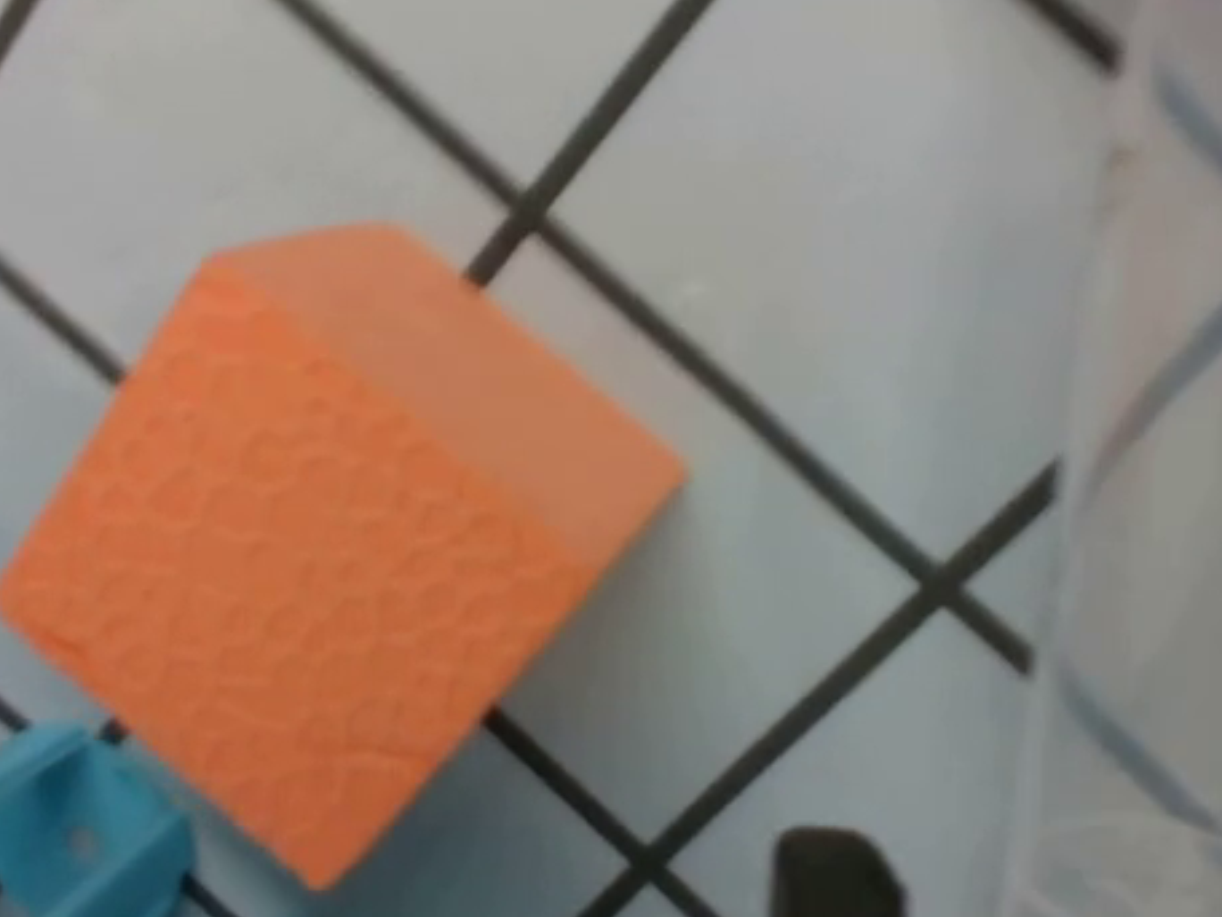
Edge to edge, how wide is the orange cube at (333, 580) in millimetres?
37 millimetres
